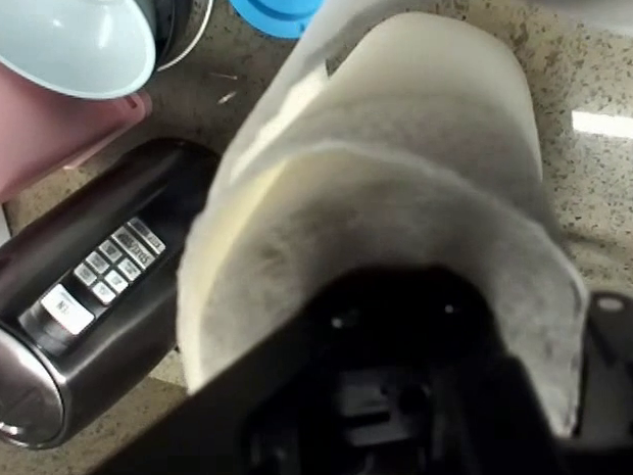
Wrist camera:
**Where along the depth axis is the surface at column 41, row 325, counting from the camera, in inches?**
Depth: 18.7 in.

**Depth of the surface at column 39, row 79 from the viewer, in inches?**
Maybe 22.4 in.

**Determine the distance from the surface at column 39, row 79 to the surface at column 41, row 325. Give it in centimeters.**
I'd say 19.9 cm.

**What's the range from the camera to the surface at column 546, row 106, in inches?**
Looks like 20.3 in.

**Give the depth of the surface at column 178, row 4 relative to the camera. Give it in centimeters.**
It's 53.2 cm away.

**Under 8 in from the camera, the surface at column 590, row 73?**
No

